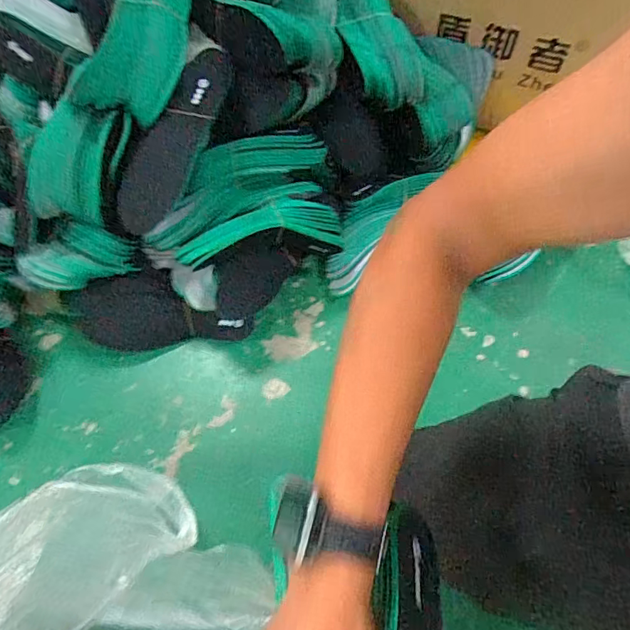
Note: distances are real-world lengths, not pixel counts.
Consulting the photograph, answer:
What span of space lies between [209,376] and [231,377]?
36mm

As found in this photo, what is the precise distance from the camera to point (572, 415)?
457mm

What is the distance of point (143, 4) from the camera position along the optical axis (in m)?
0.665

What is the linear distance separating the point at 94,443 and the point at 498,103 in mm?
955

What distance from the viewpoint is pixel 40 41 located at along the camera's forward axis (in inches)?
30.29

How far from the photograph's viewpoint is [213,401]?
0.738 m

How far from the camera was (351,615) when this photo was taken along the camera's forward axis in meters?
0.249

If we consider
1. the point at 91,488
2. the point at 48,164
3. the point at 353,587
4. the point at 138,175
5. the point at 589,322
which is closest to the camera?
the point at 353,587

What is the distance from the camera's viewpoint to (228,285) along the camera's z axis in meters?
0.727

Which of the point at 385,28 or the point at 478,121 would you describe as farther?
the point at 478,121

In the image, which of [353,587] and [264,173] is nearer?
[353,587]

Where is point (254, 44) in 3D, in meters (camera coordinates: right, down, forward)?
(-0.092, -0.414, 0.708)

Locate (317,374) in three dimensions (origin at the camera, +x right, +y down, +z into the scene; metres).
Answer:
(0.005, 0.096, 0.755)

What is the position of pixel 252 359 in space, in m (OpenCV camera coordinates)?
(-0.103, 0.073, 0.764)

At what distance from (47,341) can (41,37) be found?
506 mm

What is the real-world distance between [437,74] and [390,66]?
95mm

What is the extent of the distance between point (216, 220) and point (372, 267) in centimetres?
51.6

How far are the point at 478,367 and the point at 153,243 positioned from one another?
0.569 m

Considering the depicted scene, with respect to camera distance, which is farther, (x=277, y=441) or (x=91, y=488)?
(x=277, y=441)

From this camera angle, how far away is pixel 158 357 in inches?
30.56

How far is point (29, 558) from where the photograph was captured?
378mm

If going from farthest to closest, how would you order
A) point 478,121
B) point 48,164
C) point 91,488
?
point 478,121, point 48,164, point 91,488

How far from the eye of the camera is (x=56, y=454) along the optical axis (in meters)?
0.686
